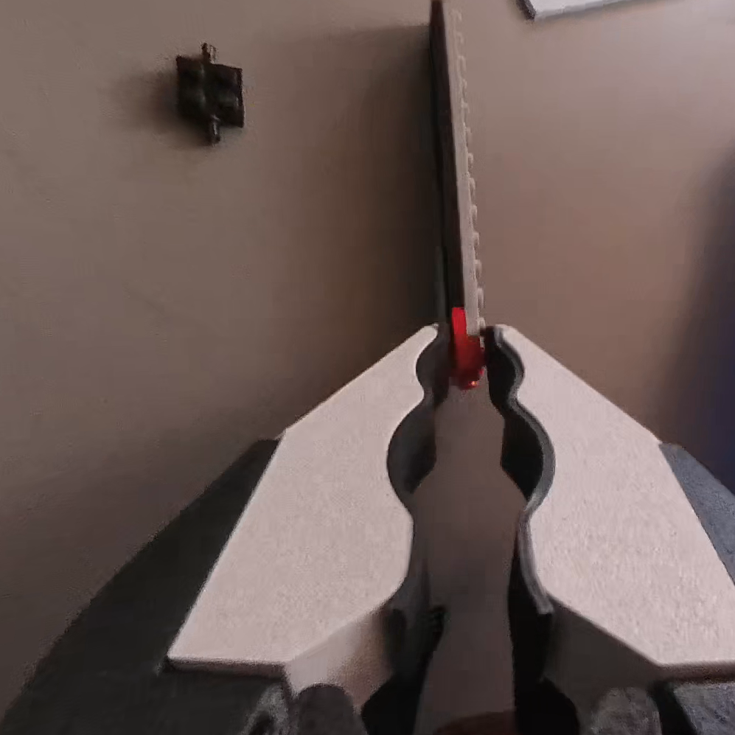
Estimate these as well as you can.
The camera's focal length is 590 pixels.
Prompt: In terms of depth, which comes first from the camera: pixel (410, 621) or the long plate at (461, 166)?
Response: pixel (410, 621)

Prompt: Please report the distance between the lens and pixel (588, 316). (in meters) Roughly is fine.
Response: 0.17 metres

Prompt: Does pixel (22, 415) fall at a range of less than 0.06 metres from the camera?
Response: no

Prompt: For this photo, is pixel (178, 715) or pixel (75, 82) closer to the camera?
Response: pixel (178, 715)

Prompt: Depth to pixel (9, 680), please. (in meters) Roughly is fine.
Response: 0.13 metres

Prompt: Is pixel (530, 534) out past 0.1 metres from the camera?
Response: no

